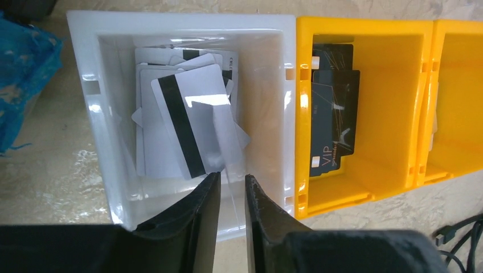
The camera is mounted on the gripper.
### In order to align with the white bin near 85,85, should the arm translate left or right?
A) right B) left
B

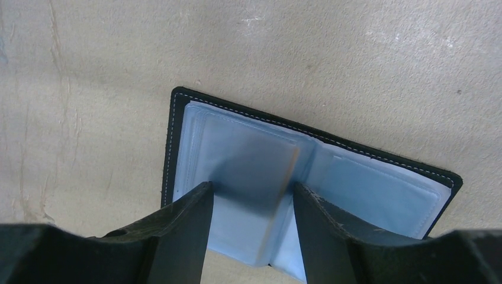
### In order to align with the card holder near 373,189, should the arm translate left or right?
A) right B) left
A

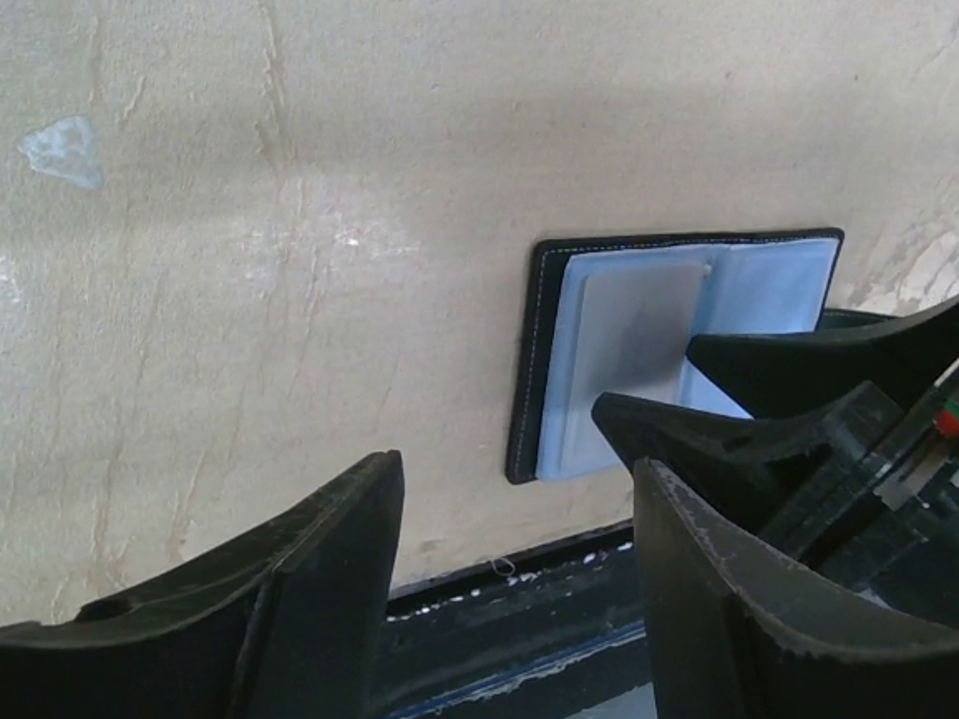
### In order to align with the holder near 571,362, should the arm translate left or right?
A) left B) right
B

